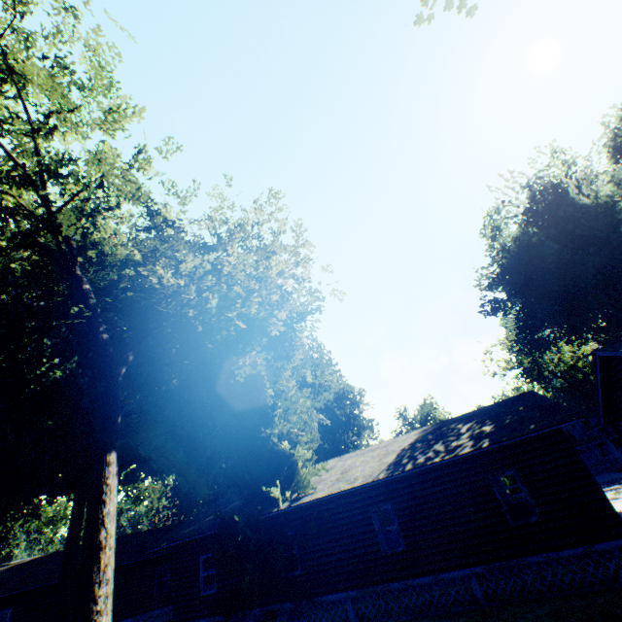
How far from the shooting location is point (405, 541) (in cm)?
1236

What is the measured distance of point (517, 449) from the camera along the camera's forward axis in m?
11.8

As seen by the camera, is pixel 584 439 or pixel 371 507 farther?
pixel 584 439

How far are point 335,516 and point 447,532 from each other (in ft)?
15.4

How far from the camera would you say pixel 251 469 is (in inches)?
680

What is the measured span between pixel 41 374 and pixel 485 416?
19658 mm

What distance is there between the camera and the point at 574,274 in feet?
78.1

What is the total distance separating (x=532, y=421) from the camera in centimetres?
1173

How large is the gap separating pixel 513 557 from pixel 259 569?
10.0 metres

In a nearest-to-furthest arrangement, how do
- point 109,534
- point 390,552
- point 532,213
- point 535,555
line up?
1. point 109,534
2. point 535,555
3. point 390,552
4. point 532,213

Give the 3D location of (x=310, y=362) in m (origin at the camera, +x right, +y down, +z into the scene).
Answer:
(-0.04, 4.67, 27.95)

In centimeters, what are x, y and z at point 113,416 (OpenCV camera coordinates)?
(-603, 322, 948)

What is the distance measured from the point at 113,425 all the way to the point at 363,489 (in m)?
10.5

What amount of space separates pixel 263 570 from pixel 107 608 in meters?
8.58

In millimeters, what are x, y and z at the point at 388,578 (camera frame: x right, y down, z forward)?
(3022, 10472, 12164)

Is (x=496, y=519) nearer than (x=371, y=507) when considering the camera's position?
Yes

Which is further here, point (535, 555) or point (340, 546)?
point (340, 546)

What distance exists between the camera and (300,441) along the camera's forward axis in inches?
679

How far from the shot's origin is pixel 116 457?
892 cm

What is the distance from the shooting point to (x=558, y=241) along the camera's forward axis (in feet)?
82.1

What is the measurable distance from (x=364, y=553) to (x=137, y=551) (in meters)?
22.2

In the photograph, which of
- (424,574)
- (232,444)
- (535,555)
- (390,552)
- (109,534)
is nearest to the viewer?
(109,534)

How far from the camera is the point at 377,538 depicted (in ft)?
42.2
